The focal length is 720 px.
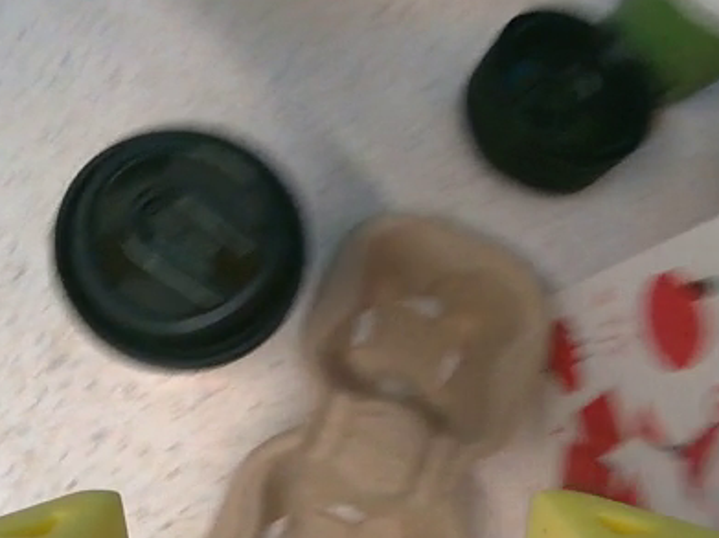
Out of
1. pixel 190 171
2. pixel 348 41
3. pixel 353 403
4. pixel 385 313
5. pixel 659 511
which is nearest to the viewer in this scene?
pixel 190 171

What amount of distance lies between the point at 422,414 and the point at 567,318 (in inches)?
3.29

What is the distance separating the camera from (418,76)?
0.411 metres

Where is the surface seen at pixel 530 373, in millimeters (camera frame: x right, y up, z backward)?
(76, -47, -330)

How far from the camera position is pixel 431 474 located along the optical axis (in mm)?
310

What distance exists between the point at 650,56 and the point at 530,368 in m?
0.181

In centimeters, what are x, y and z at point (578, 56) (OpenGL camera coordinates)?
(11.4, 11.2, -38.1)

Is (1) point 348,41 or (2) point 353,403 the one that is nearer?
(2) point 353,403

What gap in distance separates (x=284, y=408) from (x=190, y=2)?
9.08 inches

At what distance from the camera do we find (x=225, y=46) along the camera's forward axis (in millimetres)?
393

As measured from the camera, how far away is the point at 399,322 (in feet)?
1.204

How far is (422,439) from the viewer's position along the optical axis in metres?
0.313

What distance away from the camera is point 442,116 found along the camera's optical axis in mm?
406

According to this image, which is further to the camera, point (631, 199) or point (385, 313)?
point (631, 199)

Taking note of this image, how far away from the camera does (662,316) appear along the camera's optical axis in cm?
28.0

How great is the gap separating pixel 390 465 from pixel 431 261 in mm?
97

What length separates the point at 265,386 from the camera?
347 millimetres

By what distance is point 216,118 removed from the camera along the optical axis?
0.380 metres

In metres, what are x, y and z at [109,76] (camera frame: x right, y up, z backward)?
(-0.134, 0.103, -0.376)

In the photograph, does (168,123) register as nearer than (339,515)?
No

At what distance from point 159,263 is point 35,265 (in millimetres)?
142

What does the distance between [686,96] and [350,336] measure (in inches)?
9.36

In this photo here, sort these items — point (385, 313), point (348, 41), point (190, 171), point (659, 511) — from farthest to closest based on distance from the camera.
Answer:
point (348, 41) → point (385, 313) → point (659, 511) → point (190, 171)
